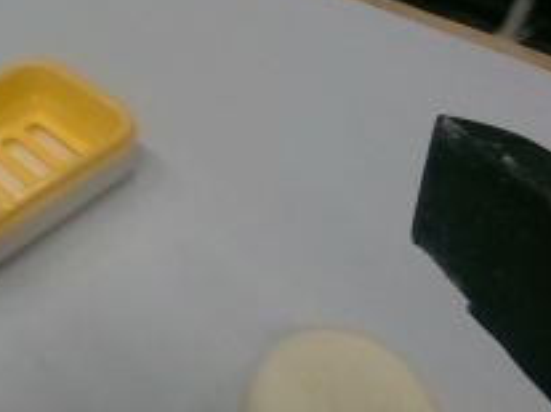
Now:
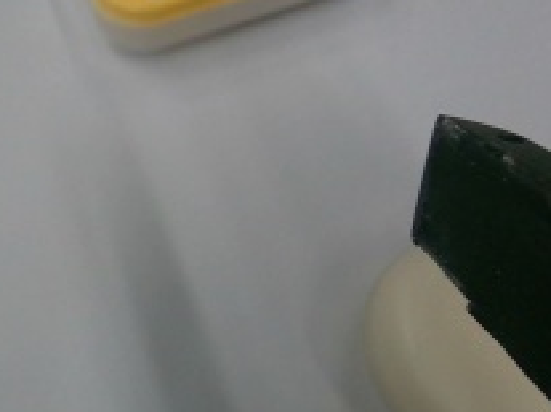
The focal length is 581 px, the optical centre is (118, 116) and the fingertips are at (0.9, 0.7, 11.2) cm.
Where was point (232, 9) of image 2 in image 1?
[35, 220]
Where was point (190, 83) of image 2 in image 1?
[18, 298]
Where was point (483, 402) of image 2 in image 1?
out of view
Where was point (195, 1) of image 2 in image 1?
[1, 220]
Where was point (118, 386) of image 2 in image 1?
out of view
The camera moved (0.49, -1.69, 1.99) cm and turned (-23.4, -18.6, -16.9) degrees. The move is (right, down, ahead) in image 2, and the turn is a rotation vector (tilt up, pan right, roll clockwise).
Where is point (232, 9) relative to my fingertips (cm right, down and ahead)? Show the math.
In image 1: (35, 220)
Lens distortion: small
Corrected for the turn = (35, 220) rotated by (23.4, 18.6, 16.9) degrees = (234, -20)
Shift in y = -20 - 9 = -29 px
Pixels from centre = -20 - 116 = -136 px
Depth = (focal length × move down - pixels from centre × move ahead) / shift = (581 × (-1.69) - (-136) × 1.99) / (-29) = (-981.89 - (-270.64)) / (-29) = -711.25 / (-29) = 24.5 cm
Right of the camera = (x - centre x) × depth / focal length = (232 - 118) × 24.5 / 581 = 4.8 cm
Down from the camera = (y - centre y) × depth / focal length = (9 - 116) × 24.5 / 581 = -4.5 cm
From the fingertips = (right, down, depth) - fingertips = (4.8, -4.5, 24.5) - (0.9, 0.7, 11.2) = (3.9, -5.2, 13.3) cm
Is that point where the fingertips would close? no
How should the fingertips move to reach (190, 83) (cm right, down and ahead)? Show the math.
In image 1: (18, 298)
Lens distortion: small
Corrected for the turn = (18, 298) rotated by (23.4, 18.6, 16.9) degrees = (196, 48)
Shift in y = 48 - 83 = -35 px
Pixels from centre = 48 - 116 = -68 px
Depth = (focal length × move down - pixels from centre × move ahead) / shift = (581 × (-1.69) - (-68) × 1.99) / (-35) = (-981.89 - (-135.32)) / (-35) = -846.57 / (-35) = 24.2 cm
Right of the camera = (x - centre x) × depth / focal length = (190 - 118) × 24.2 / 581 = 3.0 cm
Down from the camera = (y - centre y) × depth / focal length = (83 - 116) × 24.2 / 581 = -1.4 cm
From the fingertips = (right, down, depth) - fingertips = (3.0, -1.4, 24.2) - (0.9, 0.7, 11.2) = (2.1, -2.1, 13.0) cm
Is that point where the fingertips would close? no
